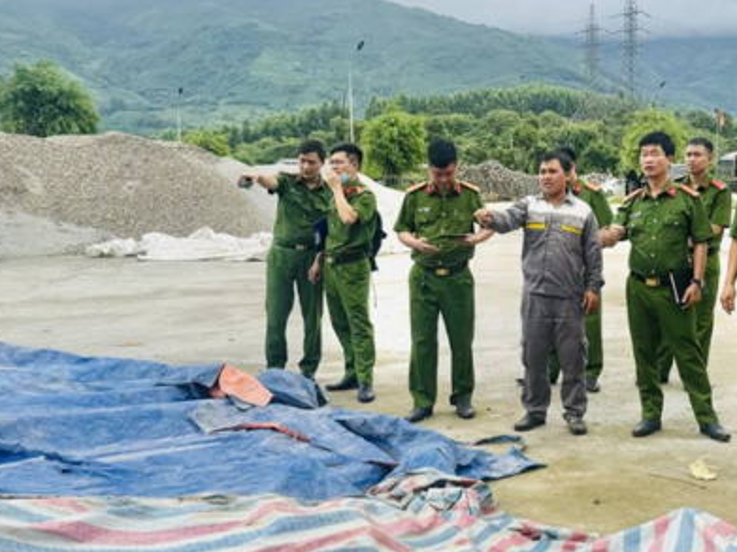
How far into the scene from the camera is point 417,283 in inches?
242

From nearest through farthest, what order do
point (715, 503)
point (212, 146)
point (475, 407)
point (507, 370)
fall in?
point (715, 503), point (475, 407), point (507, 370), point (212, 146)

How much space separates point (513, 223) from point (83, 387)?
2.84m

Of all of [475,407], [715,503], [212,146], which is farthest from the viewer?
[212,146]

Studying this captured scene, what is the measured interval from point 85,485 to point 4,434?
94cm

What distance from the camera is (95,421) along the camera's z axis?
17.6 feet

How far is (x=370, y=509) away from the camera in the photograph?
4.02 meters

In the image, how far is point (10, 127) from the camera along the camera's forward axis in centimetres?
5799

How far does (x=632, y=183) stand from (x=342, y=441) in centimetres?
3793

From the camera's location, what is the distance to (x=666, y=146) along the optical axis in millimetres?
5620

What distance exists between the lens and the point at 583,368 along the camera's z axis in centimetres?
561

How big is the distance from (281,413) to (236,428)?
33 cm

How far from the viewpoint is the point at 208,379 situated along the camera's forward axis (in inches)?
238

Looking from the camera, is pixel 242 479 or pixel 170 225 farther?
pixel 170 225

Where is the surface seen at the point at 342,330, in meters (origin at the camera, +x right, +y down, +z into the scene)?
(-0.18, 0.41, 7.16)

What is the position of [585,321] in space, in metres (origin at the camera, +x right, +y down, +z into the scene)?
(1.45, 0.30, 6.26)

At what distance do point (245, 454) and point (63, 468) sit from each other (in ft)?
2.66

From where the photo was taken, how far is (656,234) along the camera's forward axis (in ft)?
17.9

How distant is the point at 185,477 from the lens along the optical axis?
14.8 feet

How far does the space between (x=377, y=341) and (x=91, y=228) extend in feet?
41.2

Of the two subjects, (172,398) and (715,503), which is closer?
(715,503)

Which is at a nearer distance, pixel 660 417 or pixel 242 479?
pixel 242 479

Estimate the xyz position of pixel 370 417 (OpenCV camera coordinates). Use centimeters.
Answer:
(2, 79, 540)
